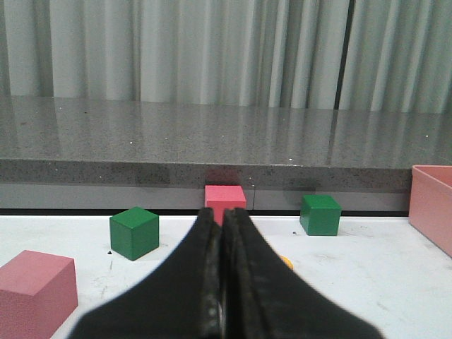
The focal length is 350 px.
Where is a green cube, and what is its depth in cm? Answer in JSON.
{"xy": [134, 227], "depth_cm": 45.1}
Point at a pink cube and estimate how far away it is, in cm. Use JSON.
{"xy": [38, 285], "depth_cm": 32.2}
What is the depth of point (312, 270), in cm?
46.4
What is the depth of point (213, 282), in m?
0.073
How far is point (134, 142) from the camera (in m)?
0.668
